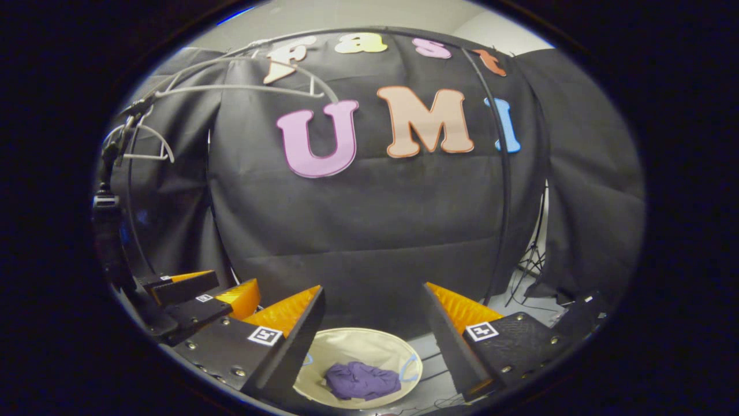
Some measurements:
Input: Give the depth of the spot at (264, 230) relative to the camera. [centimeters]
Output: 59.3 cm
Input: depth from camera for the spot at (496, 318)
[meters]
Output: 0.074 m
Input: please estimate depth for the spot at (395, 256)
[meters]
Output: 0.650 m
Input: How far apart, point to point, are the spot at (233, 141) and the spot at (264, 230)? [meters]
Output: 0.427 m
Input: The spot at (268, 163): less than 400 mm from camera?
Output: No
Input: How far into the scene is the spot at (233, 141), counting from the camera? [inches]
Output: 20.5 in
